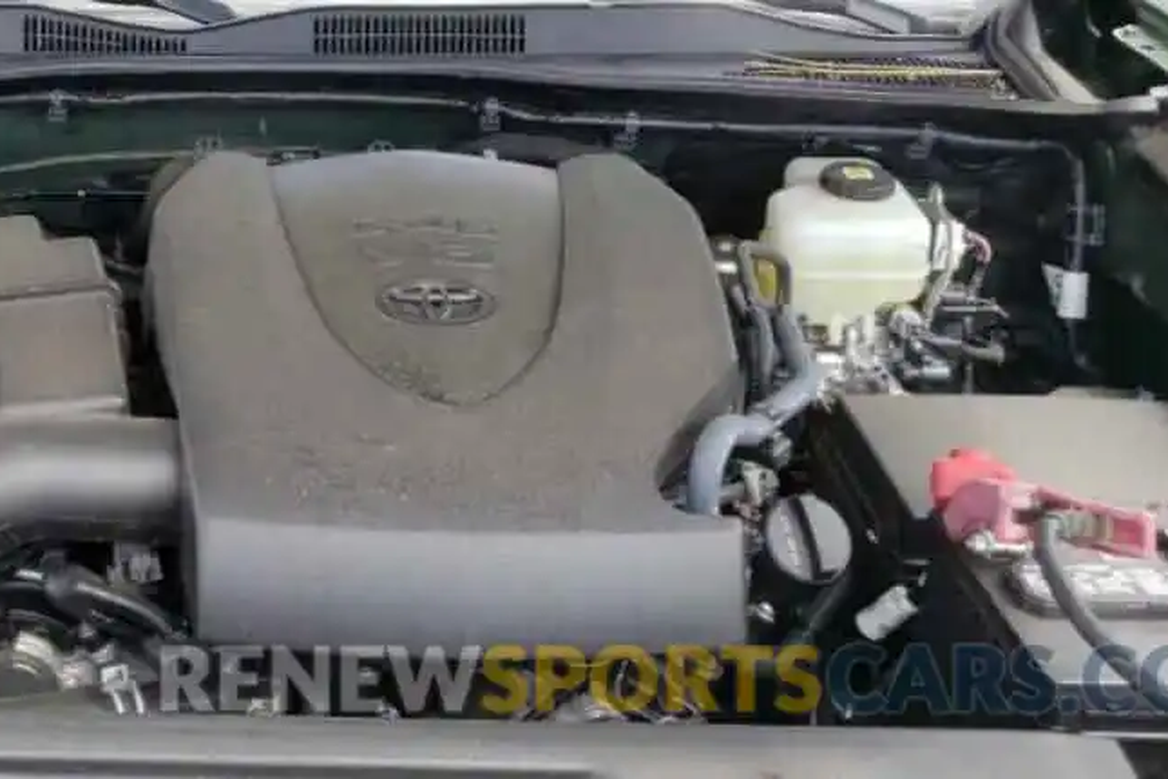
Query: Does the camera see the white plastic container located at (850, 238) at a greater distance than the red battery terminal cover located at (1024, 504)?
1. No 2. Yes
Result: 2
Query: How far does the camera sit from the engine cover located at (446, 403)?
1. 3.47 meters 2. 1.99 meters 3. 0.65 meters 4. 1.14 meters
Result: 2
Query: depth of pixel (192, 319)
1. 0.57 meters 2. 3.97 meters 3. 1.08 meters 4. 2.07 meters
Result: 4
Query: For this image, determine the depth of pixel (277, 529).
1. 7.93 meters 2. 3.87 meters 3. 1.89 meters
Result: 3
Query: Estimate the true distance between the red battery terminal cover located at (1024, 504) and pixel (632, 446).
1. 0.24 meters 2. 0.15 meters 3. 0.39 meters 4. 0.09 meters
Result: 1
